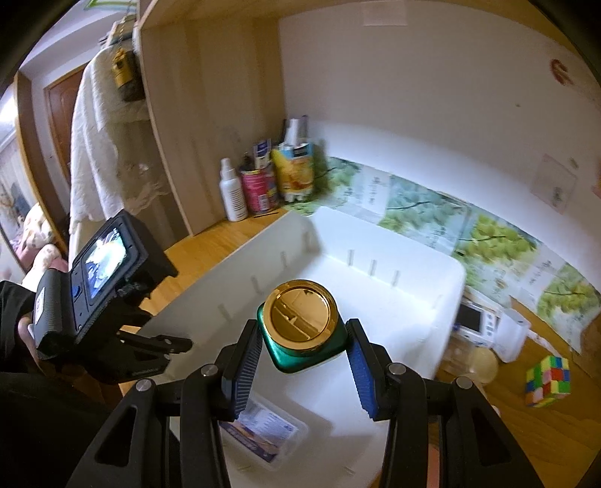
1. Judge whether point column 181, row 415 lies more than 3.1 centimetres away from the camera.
yep
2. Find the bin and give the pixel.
column 395, row 318
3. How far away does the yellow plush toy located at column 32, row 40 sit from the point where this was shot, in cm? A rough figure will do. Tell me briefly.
I'd need a view that shows the yellow plush toy, and this one doesn't.
